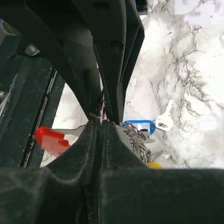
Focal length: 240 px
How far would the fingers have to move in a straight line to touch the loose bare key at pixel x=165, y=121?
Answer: Around 20.9 centimetres.
